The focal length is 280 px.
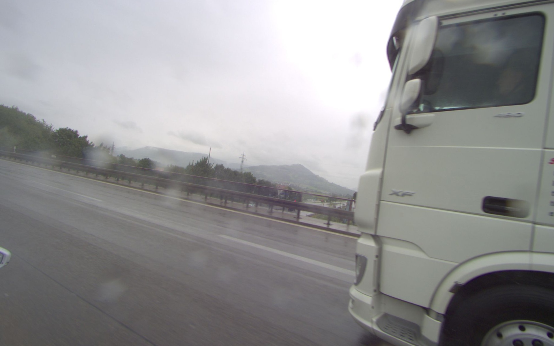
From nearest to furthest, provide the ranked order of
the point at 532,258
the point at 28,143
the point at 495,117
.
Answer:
the point at 532,258, the point at 495,117, the point at 28,143

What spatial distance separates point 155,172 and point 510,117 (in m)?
18.6

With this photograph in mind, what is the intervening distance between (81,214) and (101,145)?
53042 millimetres

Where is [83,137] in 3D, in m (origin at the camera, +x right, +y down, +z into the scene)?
(-41.01, -8.76, 60.03)

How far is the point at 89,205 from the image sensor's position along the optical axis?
914 cm

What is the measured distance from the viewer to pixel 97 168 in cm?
1924

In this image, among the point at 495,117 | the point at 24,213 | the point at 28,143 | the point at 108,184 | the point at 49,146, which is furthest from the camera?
the point at 49,146

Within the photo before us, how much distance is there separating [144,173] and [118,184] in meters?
1.92

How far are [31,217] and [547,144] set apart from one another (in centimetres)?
874

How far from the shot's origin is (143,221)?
24.8 ft

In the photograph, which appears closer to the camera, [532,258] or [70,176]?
[532,258]

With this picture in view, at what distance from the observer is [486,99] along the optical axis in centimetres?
193

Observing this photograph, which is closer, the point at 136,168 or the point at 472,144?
the point at 472,144

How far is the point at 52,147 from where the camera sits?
5624 cm

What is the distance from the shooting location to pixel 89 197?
10448 millimetres

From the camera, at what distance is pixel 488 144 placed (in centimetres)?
215

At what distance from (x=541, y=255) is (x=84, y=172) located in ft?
86.2

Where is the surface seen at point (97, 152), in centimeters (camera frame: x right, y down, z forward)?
(-3293, -492, 5192)

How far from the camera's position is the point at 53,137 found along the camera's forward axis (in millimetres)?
57221

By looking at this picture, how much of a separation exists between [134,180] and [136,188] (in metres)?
3.48

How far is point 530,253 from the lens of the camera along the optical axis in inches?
76.6

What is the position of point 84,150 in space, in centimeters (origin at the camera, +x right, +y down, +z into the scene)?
(-3373, -501, 4971)

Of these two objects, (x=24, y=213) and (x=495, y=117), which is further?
(x=24, y=213)
